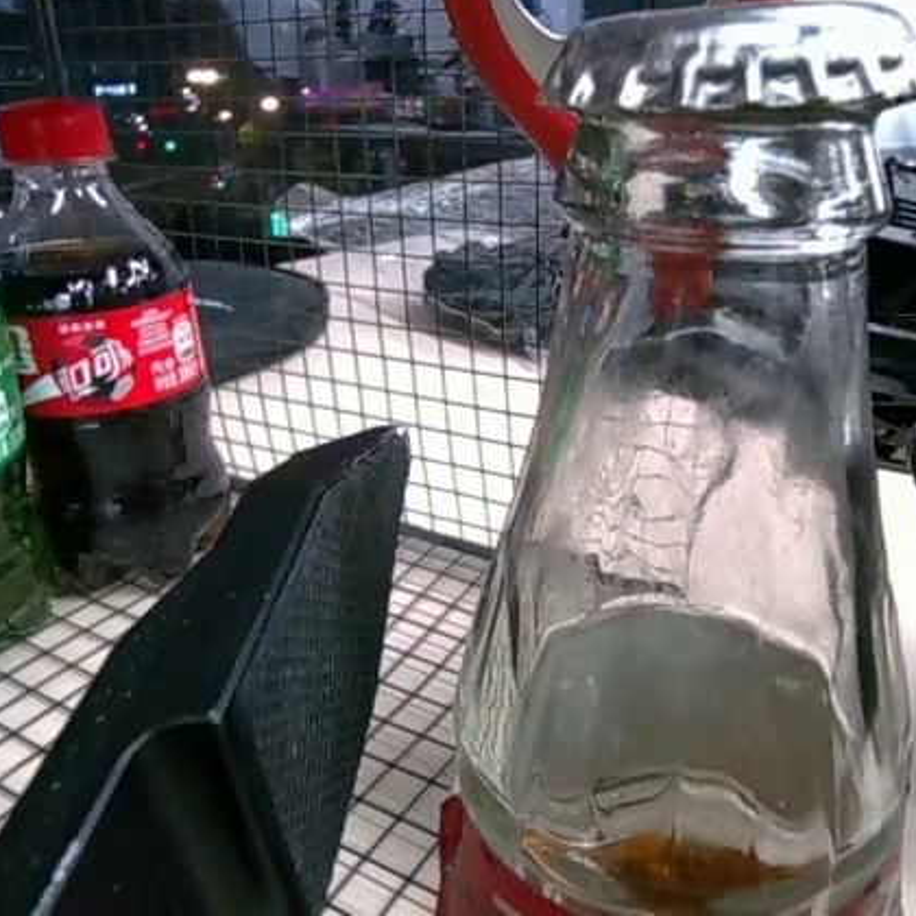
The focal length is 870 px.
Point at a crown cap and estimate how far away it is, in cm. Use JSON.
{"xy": [736, 62], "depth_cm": 7.1}
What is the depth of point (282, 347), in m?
0.485
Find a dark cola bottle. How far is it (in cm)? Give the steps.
Location: (107, 415)
Opposite edges: (44, 98), (158, 571)
Span in pixels = √((158 - 44)² + (571 - 98)²) = 487 px
True span ≈ 15.3 cm
Distance = focal length · true span / span in pixels = 870 · 15.3 / 487 = 27.3 cm
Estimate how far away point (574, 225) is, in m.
0.085
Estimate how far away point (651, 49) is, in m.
0.073
